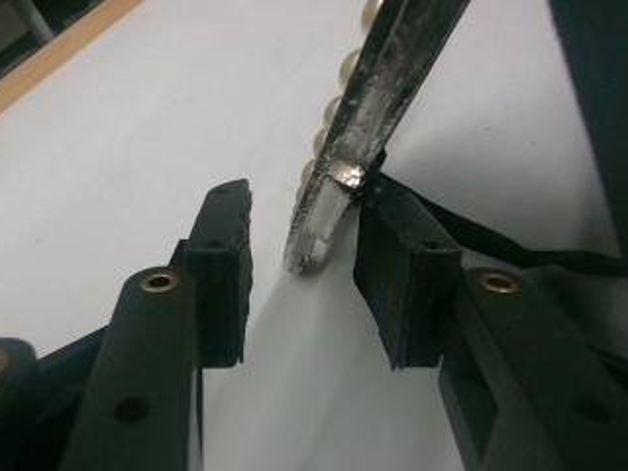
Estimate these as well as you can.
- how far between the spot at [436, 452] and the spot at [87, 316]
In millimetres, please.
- 139 millimetres.
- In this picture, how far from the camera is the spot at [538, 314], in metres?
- 0.070 metres.
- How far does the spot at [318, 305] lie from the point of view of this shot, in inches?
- 6.2 inches.
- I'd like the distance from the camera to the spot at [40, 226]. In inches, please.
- 8.1 inches.
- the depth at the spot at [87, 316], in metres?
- 0.169 metres.
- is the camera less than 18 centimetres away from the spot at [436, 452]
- Yes.
